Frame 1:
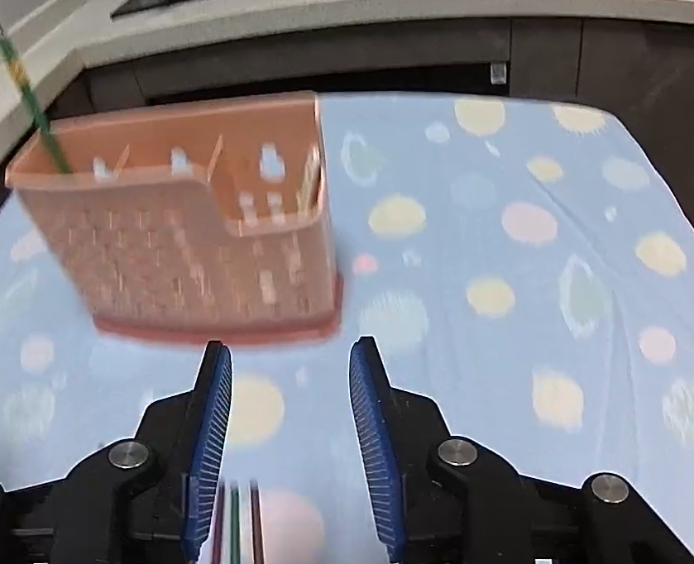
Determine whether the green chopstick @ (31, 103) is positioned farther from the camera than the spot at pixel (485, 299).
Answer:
no
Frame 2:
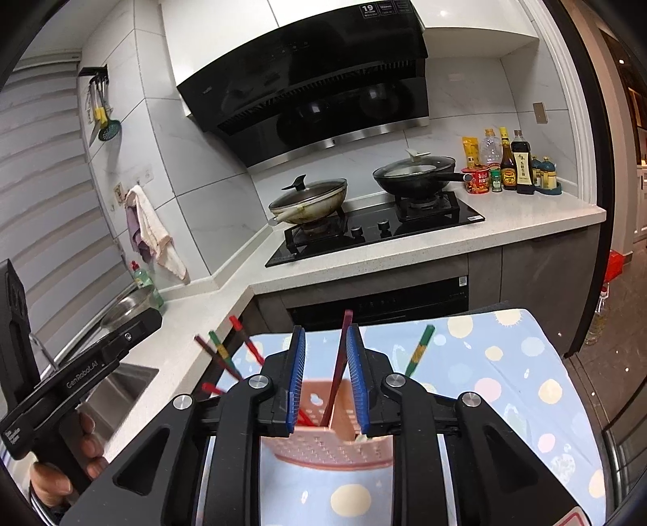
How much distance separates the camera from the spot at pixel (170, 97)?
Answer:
63.2 centimetres
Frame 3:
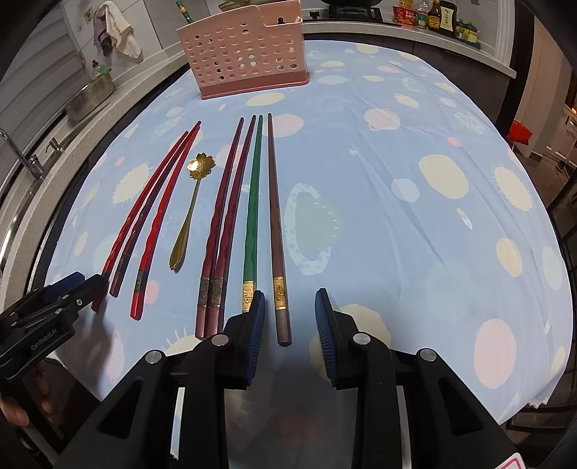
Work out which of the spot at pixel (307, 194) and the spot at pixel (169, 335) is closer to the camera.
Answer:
the spot at pixel (169, 335)
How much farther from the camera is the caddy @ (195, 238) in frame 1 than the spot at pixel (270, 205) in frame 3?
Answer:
10.2 centimetres
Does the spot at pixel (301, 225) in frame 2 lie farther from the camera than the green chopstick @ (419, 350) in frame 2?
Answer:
yes
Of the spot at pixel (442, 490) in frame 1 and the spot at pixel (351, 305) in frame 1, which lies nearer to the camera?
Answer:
the spot at pixel (442, 490) in frame 1
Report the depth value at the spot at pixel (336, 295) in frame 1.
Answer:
33.1 centimetres
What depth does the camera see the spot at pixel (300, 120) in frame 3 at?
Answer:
21.5 centimetres
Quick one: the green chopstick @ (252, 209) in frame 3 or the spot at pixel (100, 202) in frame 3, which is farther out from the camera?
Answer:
the spot at pixel (100, 202) in frame 3
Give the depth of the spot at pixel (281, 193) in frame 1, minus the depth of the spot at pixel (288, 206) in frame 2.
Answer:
-52.8 centimetres
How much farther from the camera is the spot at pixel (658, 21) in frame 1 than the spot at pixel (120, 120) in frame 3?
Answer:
26.4 centimetres
